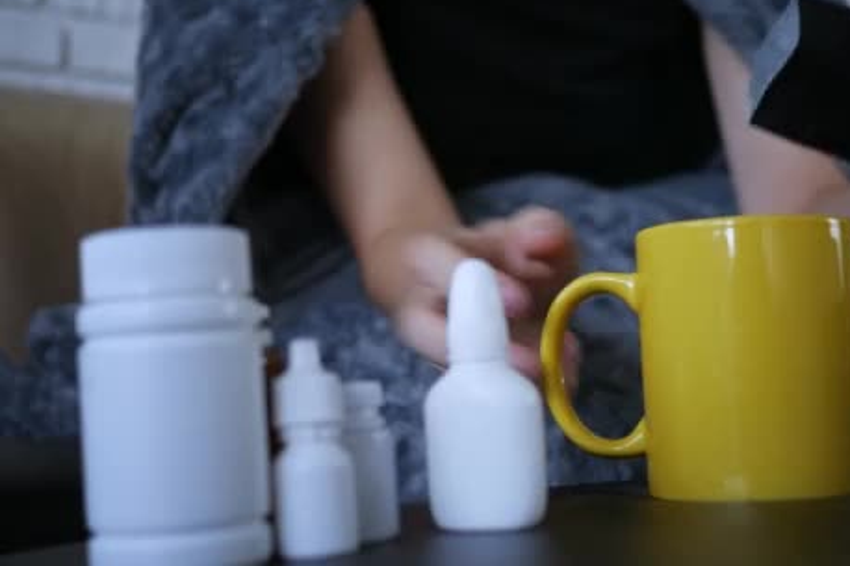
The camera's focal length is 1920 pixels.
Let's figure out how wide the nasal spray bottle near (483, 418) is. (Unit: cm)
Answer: 3.9
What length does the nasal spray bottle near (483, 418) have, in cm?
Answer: 8.7
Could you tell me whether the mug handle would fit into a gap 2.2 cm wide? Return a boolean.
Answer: false
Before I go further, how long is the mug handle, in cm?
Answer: 6.4
